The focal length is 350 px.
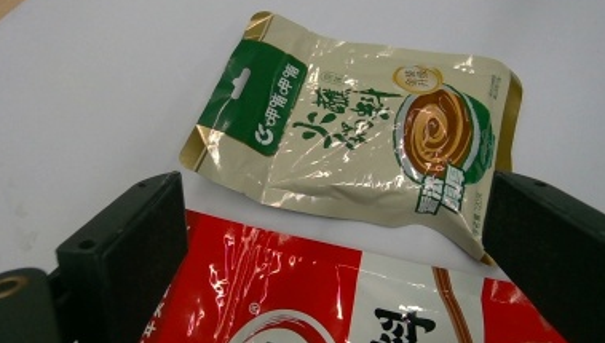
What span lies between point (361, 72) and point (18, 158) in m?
0.239

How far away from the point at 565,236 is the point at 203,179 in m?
0.181

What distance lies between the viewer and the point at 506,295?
160 mm

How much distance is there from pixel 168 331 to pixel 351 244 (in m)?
0.101

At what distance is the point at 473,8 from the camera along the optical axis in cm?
24.1

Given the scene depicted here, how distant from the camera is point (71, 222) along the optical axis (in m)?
0.209

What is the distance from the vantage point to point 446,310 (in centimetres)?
16.1

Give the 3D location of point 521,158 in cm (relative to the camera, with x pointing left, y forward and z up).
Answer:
(-12.3, 19.6, 0.7)

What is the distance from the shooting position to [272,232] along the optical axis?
18.7 centimetres

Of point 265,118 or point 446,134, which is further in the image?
point 265,118

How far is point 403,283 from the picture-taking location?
170mm

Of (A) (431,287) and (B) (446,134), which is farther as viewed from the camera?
(B) (446,134)

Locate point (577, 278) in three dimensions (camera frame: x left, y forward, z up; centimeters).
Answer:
(-5.5, 7.0, -2.1)

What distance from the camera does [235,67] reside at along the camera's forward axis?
0.216 metres

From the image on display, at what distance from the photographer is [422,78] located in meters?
0.212

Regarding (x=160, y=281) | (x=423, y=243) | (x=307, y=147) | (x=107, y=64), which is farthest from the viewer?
(x=107, y=64)

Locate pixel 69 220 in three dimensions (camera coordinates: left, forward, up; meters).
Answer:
(0.143, 0.210, -0.030)

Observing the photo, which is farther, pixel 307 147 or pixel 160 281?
pixel 307 147

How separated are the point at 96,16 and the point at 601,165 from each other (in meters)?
0.365

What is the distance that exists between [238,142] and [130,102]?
0.099m

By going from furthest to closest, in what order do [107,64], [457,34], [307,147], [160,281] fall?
[107,64] → [457,34] → [307,147] → [160,281]

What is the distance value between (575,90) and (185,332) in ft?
0.852

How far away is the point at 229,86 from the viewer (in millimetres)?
209
